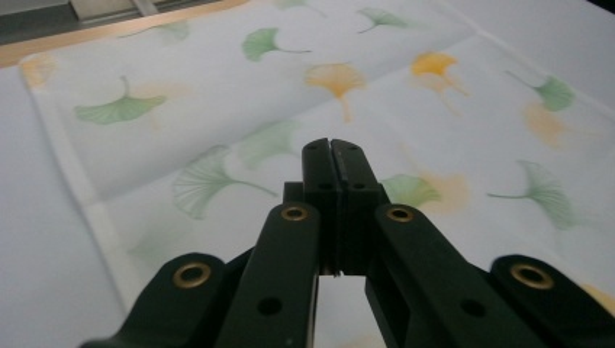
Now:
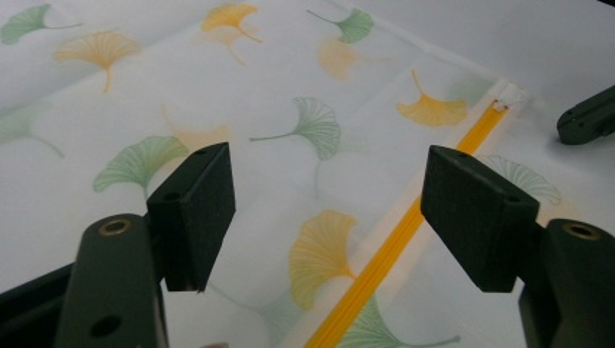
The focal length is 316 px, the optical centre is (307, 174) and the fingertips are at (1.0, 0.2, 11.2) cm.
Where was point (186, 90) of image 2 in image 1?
[416, 133]
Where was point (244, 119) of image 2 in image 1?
[476, 173]
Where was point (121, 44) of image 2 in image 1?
[352, 77]
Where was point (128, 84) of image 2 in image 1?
[364, 117]
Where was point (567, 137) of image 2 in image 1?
out of view
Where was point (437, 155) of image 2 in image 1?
out of view
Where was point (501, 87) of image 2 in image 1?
out of view
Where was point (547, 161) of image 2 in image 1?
out of view
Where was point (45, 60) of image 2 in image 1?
[290, 81]
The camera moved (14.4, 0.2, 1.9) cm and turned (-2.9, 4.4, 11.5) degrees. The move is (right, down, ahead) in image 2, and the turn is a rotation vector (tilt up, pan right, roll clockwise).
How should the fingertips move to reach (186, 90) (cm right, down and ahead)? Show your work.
In image 1: (416, 133)
Lens distortion: small
Corrected for the turn = (416, 133) rotated by (2.9, -4.4, -11.5) degrees = (379, 99)
Shift in x = 379 - 186 = 193 px
Pixels from centre = 379 - 307 = 72 px
Depth = (focal length × move right - pixels from centre × move ahead) / shift = (316 × 14.4 - 72 × 1.9) / 193 = (4550.4 - 136.8) / 193 = 4413.6 / 193 = 22.9 cm
Right of the camera = (x - centre x) × depth / focal length = (186 - 307) × 22.9 / 316 = -8.8 cm
Down from the camera = (y - centre y) × depth / focal length = (90 - 174) × 22.9 / 316 = -6.1 cm
Offset = (right, down, depth) - fingertips = (-8.8, -6.1, 22.9) - (1.0, 0.2, 11.2) = (-9.8, -6.3, 11.7) cm
Between the fingers? no
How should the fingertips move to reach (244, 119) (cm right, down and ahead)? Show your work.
In image 1: (476, 173)
Lens distortion: small
Corrected for the turn = (476, 173) rotated by (2.9, -4.4, -11.5) degrees = (442, 127)
Shift in x = 442 - 244 = 198 px
Pixels from centre = 442 - 307 = 135 px
Depth = (focal length × move right - pixels from centre × move ahead) / shift = (316 × 14.4 - 135 × 1.9) / 198 = (4550.4 - 256.5) / 198 = 4293.9 / 198 = 21.7 cm
Right of the camera = (x - centre x) × depth / focal length = (244 - 307) × 21.7 / 316 = -4.3 cm
Down from the camera = (y - centre y) × depth / focal length = (119 - 174) × 21.7 / 316 = -3.8 cm
Offset = (right, down, depth) - fingertips = (-4.3, -3.8, 21.7) - (1.0, 0.2, 11.2) = (-5.3, -4.0, 10.5) cm
Between the fingers? no
